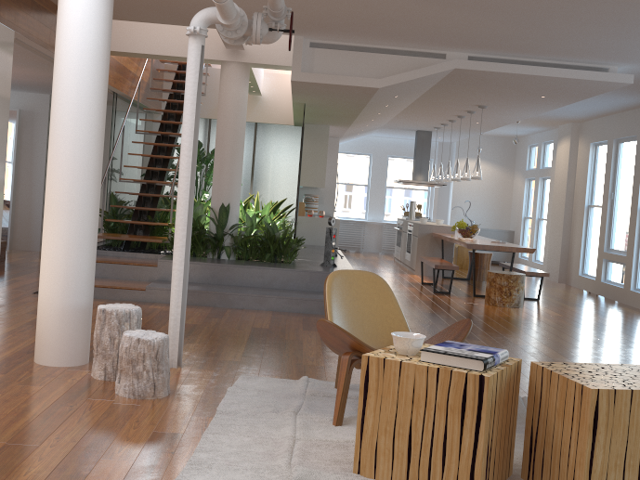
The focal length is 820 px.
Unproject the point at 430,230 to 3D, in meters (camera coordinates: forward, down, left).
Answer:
(13.26, -0.15, -1.79)

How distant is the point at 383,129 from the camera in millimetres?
15841

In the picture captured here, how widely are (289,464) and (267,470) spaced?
4.5 inches

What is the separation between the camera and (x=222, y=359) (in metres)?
5.64

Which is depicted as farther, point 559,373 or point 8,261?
point 8,261

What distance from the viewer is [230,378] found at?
16.8 ft

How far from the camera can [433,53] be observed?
27.1 feet

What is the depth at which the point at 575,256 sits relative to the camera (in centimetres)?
1338

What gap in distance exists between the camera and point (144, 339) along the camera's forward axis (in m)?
4.46

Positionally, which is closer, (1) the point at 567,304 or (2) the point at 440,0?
(2) the point at 440,0

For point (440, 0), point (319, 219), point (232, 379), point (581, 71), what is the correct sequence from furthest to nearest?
point (319, 219) > point (581, 71) > point (440, 0) > point (232, 379)

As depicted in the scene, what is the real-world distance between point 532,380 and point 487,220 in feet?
47.1

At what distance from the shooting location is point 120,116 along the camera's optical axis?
11.0m

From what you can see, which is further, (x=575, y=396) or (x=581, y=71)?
(x=581, y=71)

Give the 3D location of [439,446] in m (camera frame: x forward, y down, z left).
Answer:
(3.29, 0.82, -0.48)

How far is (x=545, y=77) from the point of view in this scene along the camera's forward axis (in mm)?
8207

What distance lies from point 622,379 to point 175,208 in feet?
25.3

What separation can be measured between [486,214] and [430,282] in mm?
5879

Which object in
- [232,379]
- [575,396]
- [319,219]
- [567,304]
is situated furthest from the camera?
[319,219]

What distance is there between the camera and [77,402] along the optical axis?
4.32 metres

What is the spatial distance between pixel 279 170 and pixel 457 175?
9.87ft

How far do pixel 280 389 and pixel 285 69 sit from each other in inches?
210

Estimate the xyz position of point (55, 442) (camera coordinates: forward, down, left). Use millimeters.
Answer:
(3652, 885, 1157)
